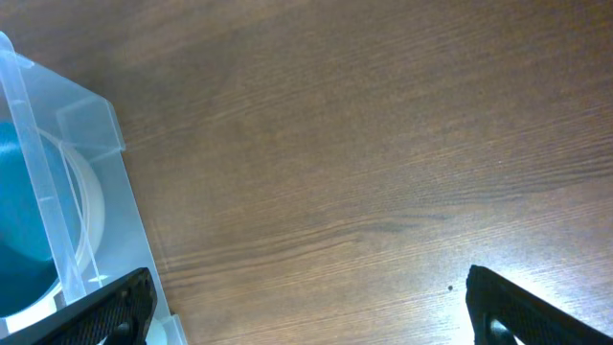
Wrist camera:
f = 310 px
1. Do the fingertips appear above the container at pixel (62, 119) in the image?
No.
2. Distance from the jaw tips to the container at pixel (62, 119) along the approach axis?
That'd be 8.6 in.
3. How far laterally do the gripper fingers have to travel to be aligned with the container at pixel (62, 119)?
Just about 9.2 in to the left.
